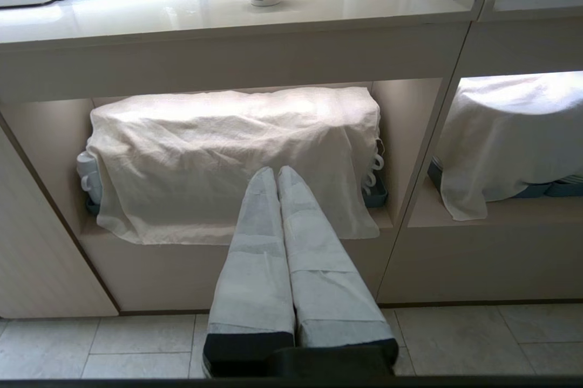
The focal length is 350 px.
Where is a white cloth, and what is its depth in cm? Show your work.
Location: (229, 162)
Opposite edges: (100, 173), (374, 161)
Span in the image = sqrt((374 - 100)^2 + (173 - 161)^2) = 274 px
Actual span: about 67.6 cm
Depth = focal length * actual span / span in the image = 350 * 67.6 / 274 = 86.4 cm
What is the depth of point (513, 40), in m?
0.552
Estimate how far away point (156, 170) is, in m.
0.874
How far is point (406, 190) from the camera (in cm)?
78.4
